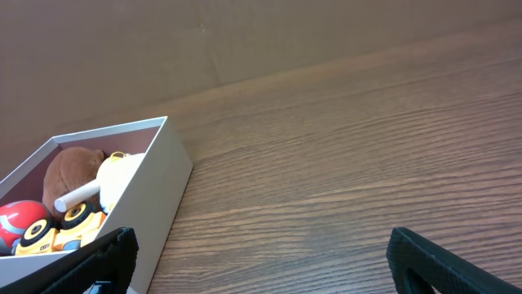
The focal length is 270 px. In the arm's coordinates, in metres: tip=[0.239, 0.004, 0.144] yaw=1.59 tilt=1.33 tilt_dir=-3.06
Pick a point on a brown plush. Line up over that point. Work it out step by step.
Brown plush: at (73, 167)
Where the gripper would land: below the picture
Offset right in the picture ≈ -0.255 m
Offset up in the picture ≈ 0.182 m
Picture right, in the arm's axes = (cos(yaw), sin(yaw)) = (cos(1.59), sin(1.59)) = (-0.019, 1.000)
Picture up, in the arm's axes = (-sin(yaw), cos(yaw)) = (-1.000, -0.019)
Move = offset right × picture right + offset up × picture up = -0.255 × (-0.019, 1.000) + 0.182 × (-1.000, -0.019) = (-0.177, -0.258) m
Goal = tip + move = (0.239, 0.004) + (-0.177, -0.258) = (0.062, -0.254) m
Distance to move = √((-0.177)² + (-0.258)²) = 0.313 m
Lined up before moving (within 0.02 m)? 0.313 ≥ 0.02, so no
